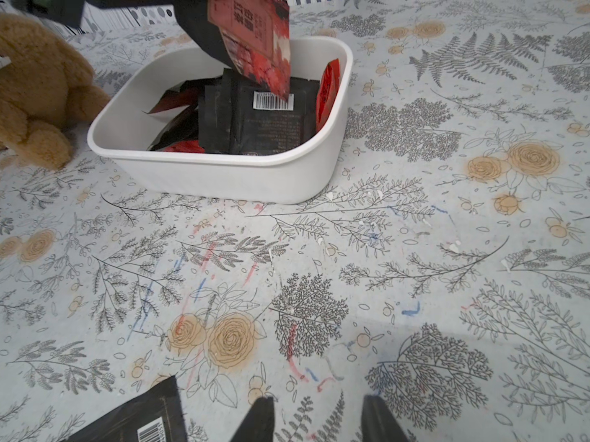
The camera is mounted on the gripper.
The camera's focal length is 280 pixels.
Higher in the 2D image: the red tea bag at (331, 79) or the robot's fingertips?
the red tea bag at (331, 79)
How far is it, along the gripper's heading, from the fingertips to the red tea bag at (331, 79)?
~23.2 centimetres
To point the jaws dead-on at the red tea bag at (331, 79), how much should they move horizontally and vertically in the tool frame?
right 1.0 centimetres, up 10.4 centimetres
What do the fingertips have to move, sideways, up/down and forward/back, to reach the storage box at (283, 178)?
left 2.9 centimetres, up 3.5 centimetres, forward 16.3 centimetres
